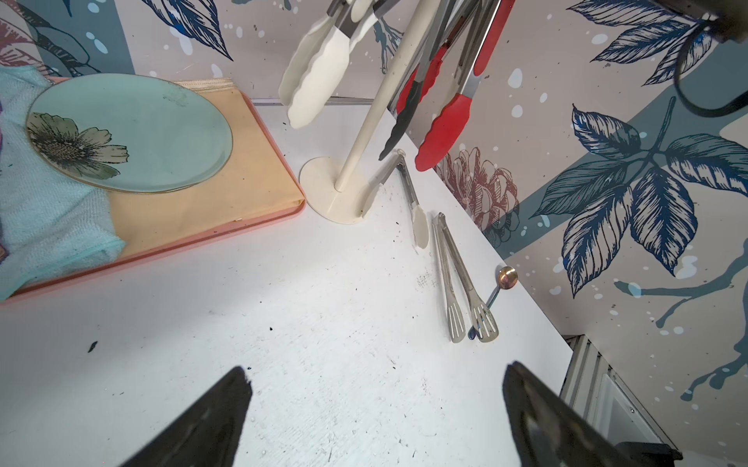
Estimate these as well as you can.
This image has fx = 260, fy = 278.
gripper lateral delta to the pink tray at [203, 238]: 8.1 inches left
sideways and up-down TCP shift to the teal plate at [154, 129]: 11.7 inches left, then 1.5 inches up
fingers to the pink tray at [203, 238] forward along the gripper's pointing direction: 8.6 inches
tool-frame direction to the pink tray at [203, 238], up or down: down
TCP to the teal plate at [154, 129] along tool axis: 12.3 inches
